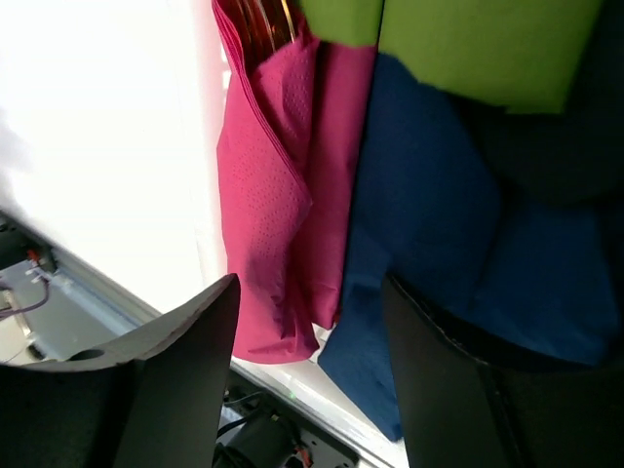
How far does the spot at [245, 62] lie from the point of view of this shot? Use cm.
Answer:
13.5
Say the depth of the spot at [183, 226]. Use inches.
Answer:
15.7
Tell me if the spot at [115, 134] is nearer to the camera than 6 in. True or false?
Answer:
False.
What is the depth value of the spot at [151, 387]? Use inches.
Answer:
2.8
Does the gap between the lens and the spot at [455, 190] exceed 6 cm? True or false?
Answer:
True.
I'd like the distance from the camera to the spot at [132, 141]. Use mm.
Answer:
386
